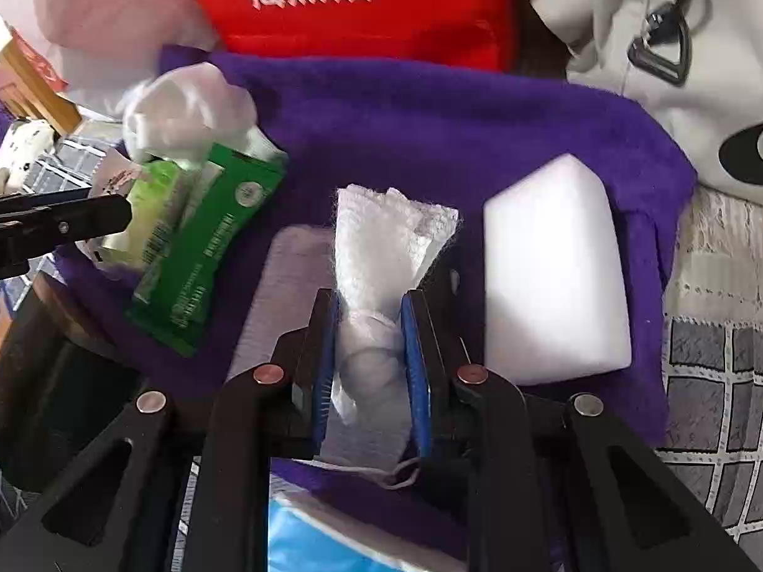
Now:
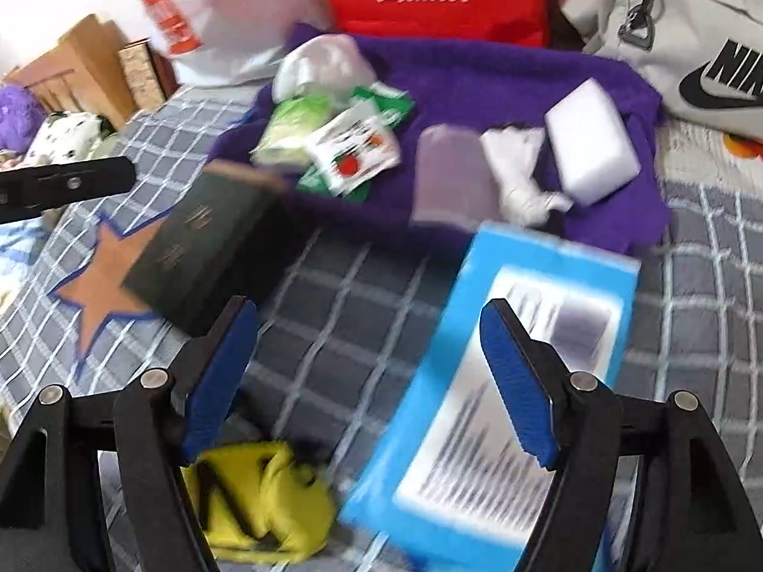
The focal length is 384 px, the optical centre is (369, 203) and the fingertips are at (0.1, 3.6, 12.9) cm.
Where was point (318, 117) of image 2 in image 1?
[158, 197]
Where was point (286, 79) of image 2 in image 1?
[130, 138]
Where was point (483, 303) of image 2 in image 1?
out of view
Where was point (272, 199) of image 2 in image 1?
[70, 347]
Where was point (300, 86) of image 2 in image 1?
[142, 150]
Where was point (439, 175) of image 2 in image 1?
[274, 324]
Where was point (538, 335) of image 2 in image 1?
out of view
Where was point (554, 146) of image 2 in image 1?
[490, 271]
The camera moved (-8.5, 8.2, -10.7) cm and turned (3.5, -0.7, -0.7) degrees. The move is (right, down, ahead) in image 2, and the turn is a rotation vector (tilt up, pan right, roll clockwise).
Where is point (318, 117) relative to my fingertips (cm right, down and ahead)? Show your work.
In image 1: (158, 197)
Lens distortion: too large to triangulate
Estimated depth ≈ 31.9 cm
Right of the camera ≈ -4.4 cm
Down from the camera ≈ -7.3 cm
Offset = (right, down, depth) - fingertips = (-4.4, -7.3, 31.9) - (0.1, 3.6, 12.9) = (-4.5, -10.9, 19.0) cm
Between the fingers? no
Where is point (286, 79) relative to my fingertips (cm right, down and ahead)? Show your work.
In image 1: (130, 138)
Lens distortion: too large to triangulate
Estimated depth ≈ 33.7 cm
Right of the camera ≈ -7.7 cm
Down from the camera ≈ -11.5 cm
Offset = (right, down, depth) - fingertips = (-7.7, -11.5, 33.7) - (0.1, 3.6, 12.9) = (-7.8, -15.1, 20.8) cm
Between the fingers? no
